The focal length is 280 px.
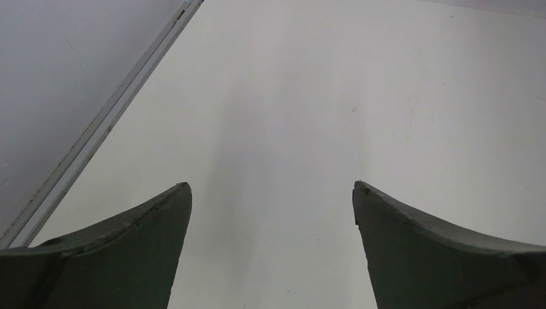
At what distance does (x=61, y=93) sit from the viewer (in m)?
0.288

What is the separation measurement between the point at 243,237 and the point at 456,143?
0.756ft

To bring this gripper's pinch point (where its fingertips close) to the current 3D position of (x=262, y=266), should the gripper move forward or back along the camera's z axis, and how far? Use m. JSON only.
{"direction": "forward", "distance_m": 0.065}

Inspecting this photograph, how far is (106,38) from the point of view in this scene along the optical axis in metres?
0.330

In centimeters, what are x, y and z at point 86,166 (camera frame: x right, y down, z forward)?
(-18.4, 1.1, 26.8)

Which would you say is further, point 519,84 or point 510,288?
point 519,84

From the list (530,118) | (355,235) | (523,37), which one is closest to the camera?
(355,235)

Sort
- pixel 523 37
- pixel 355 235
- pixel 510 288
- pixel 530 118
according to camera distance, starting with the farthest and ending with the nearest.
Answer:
pixel 523 37, pixel 530 118, pixel 355 235, pixel 510 288

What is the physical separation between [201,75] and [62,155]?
0.577ft

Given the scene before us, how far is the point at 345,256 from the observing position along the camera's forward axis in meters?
0.219

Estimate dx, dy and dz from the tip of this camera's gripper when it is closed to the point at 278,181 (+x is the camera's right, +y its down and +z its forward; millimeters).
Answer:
(5, 6, 105)

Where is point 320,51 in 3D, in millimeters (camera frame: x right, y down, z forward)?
(59, -133, 354)

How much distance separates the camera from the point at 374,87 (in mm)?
321

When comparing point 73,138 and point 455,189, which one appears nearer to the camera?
point 455,189

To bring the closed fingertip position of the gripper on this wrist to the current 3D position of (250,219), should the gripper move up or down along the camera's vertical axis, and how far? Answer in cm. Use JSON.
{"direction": "down", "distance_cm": 3.7}

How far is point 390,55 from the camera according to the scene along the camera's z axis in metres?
0.352

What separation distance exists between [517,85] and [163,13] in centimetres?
48.6

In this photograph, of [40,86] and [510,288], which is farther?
[40,86]

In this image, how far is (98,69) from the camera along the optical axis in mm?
328

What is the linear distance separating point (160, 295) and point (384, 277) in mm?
89

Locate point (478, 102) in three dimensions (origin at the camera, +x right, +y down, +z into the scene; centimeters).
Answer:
(23.0, -6.0, 31.0)

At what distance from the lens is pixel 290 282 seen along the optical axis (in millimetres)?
209

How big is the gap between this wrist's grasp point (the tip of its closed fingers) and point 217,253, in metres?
0.102

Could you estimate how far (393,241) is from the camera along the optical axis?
10.1 cm

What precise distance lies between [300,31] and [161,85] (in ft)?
0.644

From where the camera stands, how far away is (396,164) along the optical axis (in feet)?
0.870

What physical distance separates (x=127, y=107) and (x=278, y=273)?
0.776 ft
